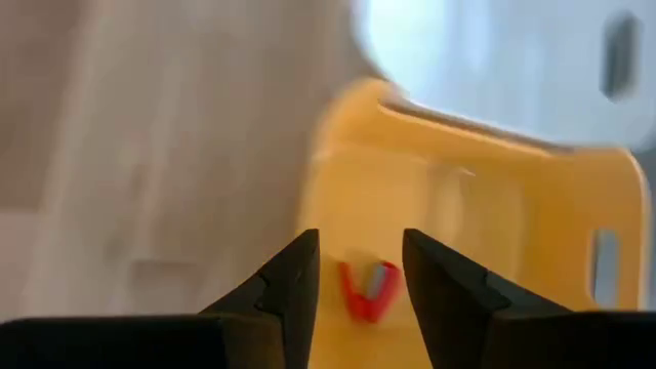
1. i need the depth for point (x=93, y=110)
[A] 8.9 cm
[B] 4.4 cm
[C] 36.7 cm
[D] 18.1 cm
D
2. which is nearer, point (x=303, y=316) or point (x=140, y=59)
[A] point (x=140, y=59)
[B] point (x=303, y=316)
B
3. Estimate how far from the lens point (x=329, y=336) is.
[A] 13.5 cm
[B] 21.0 cm
[C] 8.7 cm
[D] 5.6 cm
B
4. At what distance from the camera does point (x=401, y=151) appear?
[A] 11.0 cm
[B] 96.7 cm
[C] 22.7 cm
[D] 46.8 cm
C
5. Give the depth of point (x=583, y=166) relative to the camera.
[A] 68.3 cm
[B] 122.9 cm
[C] 21.1 cm
[D] 37.9 cm
C
6. Tell me how far it is between point (x=189, y=283) and point (x=303, y=316).
[A] 7.5 cm
[B] 14.1 cm
[C] 4.0 cm
B
7. Between point (x=329, y=336) and point (x=140, y=59), what's the distance?
[A] 20.1 cm
[B] 43.3 cm
A
